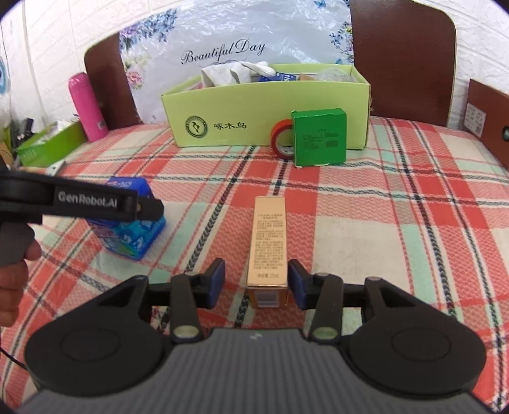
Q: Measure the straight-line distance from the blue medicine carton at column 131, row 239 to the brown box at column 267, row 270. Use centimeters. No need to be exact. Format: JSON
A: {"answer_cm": 12}
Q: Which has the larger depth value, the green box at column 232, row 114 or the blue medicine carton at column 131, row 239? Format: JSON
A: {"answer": "green box"}
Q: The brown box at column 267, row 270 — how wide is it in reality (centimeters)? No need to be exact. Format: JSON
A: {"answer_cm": 2}
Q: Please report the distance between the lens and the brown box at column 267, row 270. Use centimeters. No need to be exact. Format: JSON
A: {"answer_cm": 14}
